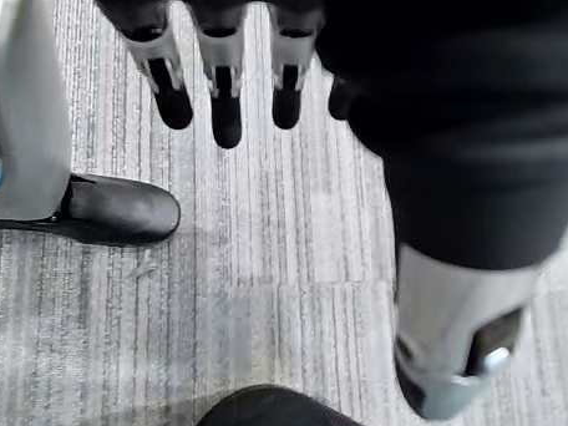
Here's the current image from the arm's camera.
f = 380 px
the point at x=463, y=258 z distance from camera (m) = 0.06
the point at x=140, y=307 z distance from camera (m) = 0.39
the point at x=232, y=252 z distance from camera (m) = 0.43
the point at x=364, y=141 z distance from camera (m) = 0.06
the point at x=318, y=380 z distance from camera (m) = 0.43
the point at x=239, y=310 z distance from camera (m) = 0.42
